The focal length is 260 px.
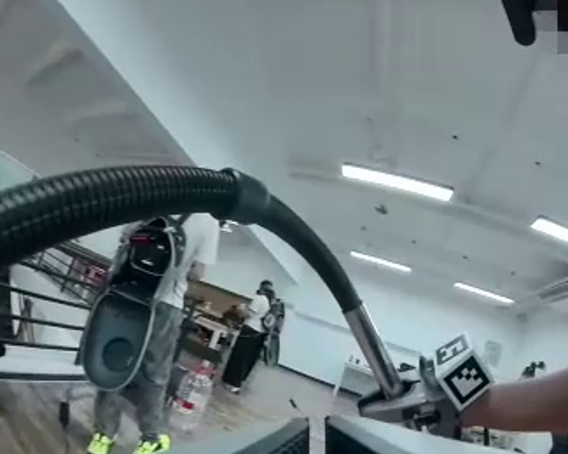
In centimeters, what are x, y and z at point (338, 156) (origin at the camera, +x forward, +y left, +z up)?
(385.9, -77.3, 105.0)

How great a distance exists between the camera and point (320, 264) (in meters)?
0.33

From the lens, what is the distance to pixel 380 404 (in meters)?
0.31

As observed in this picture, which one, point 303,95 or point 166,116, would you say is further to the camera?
point 303,95

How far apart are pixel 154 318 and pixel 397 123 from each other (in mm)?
3129

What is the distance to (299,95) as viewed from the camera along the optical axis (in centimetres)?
325.9

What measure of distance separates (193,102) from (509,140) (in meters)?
3.32

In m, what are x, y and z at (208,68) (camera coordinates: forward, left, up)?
(2.597, 0.768, 1.630)

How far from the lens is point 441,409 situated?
268 mm

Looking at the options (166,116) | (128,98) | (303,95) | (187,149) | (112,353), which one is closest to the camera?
(112,353)

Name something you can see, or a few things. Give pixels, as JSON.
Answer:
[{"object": "hose", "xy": [7, 243]}]

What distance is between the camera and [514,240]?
3.28 metres

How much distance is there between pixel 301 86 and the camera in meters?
3.14

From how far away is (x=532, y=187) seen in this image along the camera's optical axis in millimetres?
2605

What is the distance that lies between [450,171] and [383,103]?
4.149ft

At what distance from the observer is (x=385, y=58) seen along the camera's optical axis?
2.40 metres

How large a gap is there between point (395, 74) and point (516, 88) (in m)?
1.18
